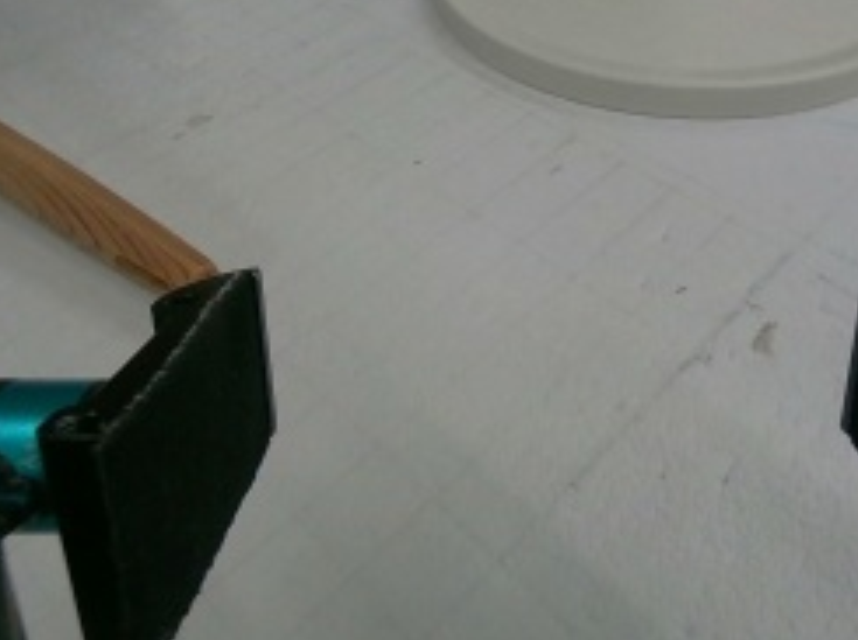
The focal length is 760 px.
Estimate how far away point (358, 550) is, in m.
0.162
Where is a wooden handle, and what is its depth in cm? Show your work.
Location: (54, 190)
Edges: (53, 225), (85, 175)
Size in the image = √((85 − 53)² + (225 − 175)²) = 59 px
True size ≈ 1.7 cm
Distance = focal length × true size / size in the image = 760 × 1.7 / 59 = 21.9 cm
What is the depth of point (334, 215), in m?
0.232
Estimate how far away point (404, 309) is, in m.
0.205
